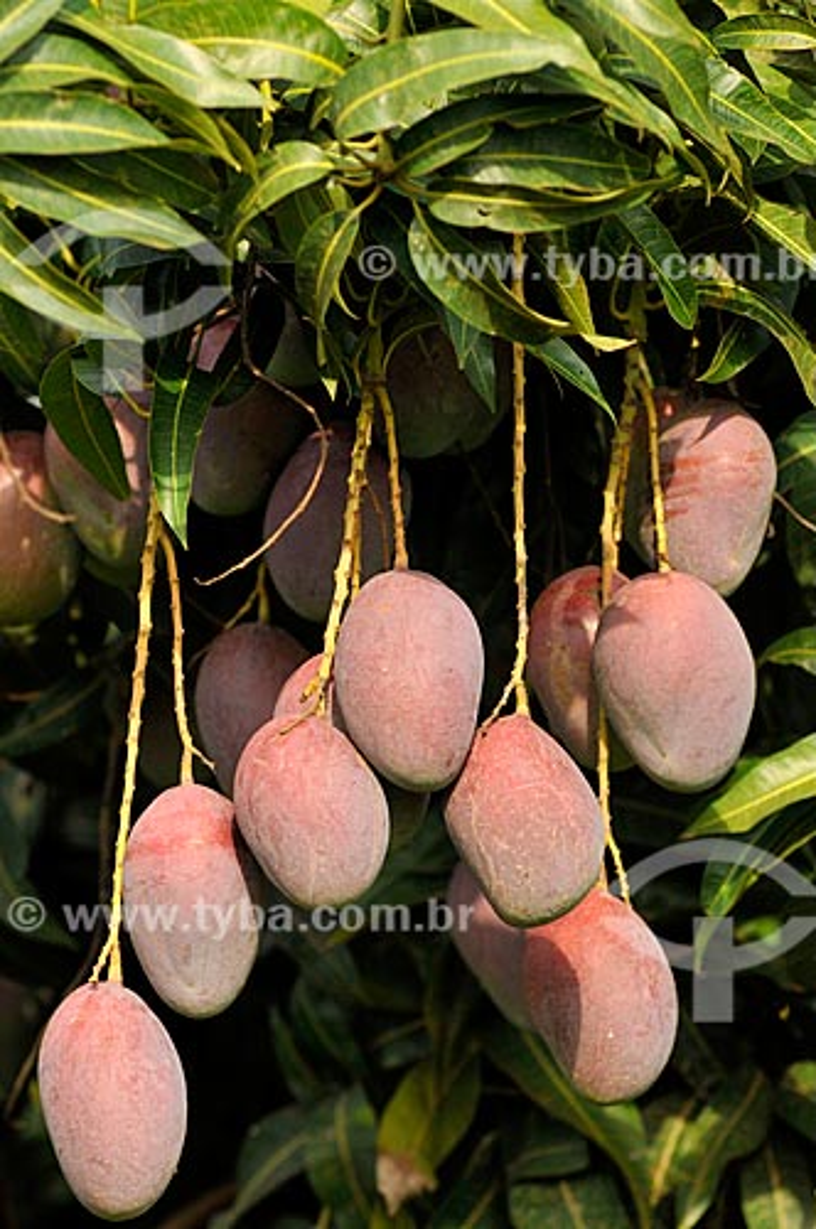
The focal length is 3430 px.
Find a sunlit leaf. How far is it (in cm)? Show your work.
Pixel: (178, 433)
Opposite edges: (180, 541), (183, 362)
Size in the image = √((183 − 180)² + (541 − 362)²) = 179 px
Real size ≈ 9.1 cm
Distance = focal length × real size / size in the image = 3430 × 9.1 / 179 = 174.4 cm
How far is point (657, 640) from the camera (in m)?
1.696
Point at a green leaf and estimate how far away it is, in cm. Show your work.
Pixel: (431, 74)
Opposite edges: (333, 106), (571, 50)
Size in the image = √((571 − 333)² + (106 − 50)²) = 244 px
Real size ≈ 11.2 cm
Distance = focal length × real size / size in the image = 3430 × 11.2 / 244 = 157.4 cm
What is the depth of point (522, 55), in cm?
153.4
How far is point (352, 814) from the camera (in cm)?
165.9
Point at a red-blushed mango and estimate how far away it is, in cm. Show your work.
Pixel: (111, 1099)
Opposite edges: (97, 984), (129, 1217)
Size in the image = √((129 − 97)² + (1217 − 984)²) = 235 px
Real size ≈ 11.4 cm
Distance = focal length × real size / size in the image = 3430 × 11.4 / 235 = 166.4 cm
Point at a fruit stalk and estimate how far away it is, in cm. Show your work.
Pixel: (608, 578)
Opposite edges: (603, 883), (627, 382)
Size in the image = √((627 − 603)² + (883 − 382)²) = 502 px
Real size ≈ 25.9 cm
Distance = focal length × real size / size in the image = 3430 × 25.9 / 502 = 177.0 cm
